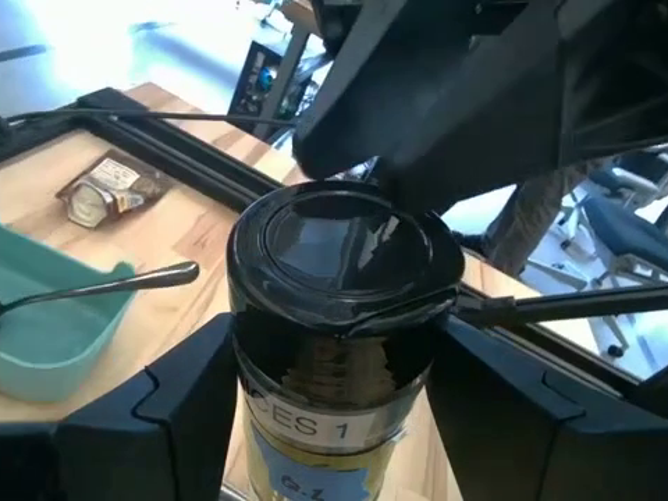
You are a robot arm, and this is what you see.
Input: Between the spot at (118, 369) and the spot at (473, 192), how far is it? Use centimetres. Tell me briefly.
Output: Measured point to point, the spot at (473, 192) and the spot at (118, 369) are 30.4 cm apart.
Input: Is the spot at (100, 38) at less than 110 cm from the camera?
Output: No
Input: What's the length of the vector from the spot at (370, 363) to the spot at (100, 38)? Use centimetres. Tell me briefly.
Output: The spot at (370, 363) and the spot at (100, 38) sit about 318.0 cm from each other.
Input: Give the range difference of the spot at (469, 292) relative to the spot at (370, 363). Use centimetres. Tell me briefly.
Output: The range offset of the spot at (469, 292) beyond the spot at (370, 363) is 50.1 cm.
